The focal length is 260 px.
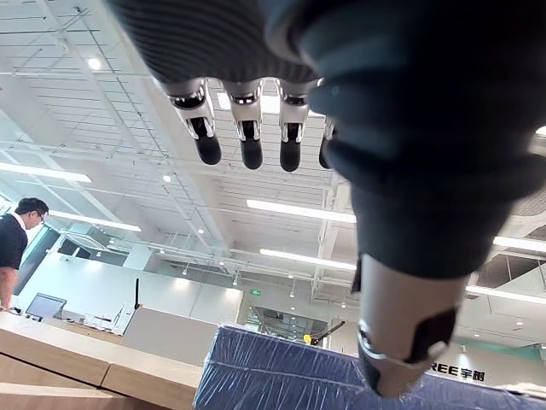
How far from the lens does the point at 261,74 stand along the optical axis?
0.267 feet

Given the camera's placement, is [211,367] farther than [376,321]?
Yes

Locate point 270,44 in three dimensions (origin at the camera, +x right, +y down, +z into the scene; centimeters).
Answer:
(-0.3, -3.9, 6.1)

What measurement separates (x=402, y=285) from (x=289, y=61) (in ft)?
0.213

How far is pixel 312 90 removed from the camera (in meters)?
0.060

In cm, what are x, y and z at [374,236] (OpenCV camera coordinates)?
(2.0, 0.5, 5.6)

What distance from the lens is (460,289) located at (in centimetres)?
5.6

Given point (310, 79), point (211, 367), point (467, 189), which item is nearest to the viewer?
point (467, 189)

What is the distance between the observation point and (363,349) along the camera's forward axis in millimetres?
73

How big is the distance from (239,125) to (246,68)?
0.090m

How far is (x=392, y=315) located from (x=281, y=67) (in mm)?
74

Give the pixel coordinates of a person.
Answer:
[13, 243]

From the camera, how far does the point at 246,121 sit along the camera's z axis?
0.160 metres

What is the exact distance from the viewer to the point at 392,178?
47 mm

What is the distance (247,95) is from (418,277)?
112mm

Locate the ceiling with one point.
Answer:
[129, 51]

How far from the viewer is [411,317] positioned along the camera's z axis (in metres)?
0.059

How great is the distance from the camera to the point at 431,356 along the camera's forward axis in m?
0.064

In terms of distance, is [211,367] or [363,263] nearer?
[363,263]
